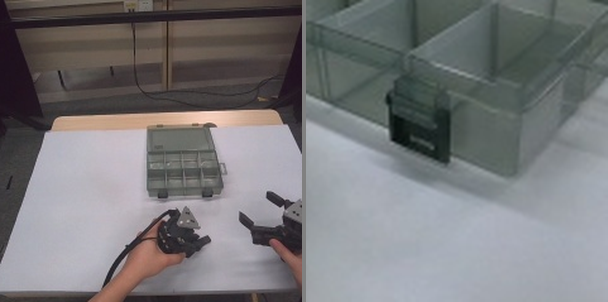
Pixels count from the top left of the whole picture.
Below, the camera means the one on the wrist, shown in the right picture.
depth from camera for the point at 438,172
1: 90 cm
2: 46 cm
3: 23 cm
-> 3
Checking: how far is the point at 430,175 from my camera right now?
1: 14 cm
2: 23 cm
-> 2
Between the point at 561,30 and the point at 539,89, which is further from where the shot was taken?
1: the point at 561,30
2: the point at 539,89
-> 1
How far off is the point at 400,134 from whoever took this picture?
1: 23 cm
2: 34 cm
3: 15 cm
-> 1
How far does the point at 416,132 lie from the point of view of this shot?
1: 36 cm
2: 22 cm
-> 2
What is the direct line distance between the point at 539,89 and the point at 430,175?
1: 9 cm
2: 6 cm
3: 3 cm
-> 2
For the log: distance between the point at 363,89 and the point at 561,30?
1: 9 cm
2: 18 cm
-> 1
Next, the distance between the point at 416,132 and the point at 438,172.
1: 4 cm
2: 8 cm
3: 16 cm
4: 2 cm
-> 4
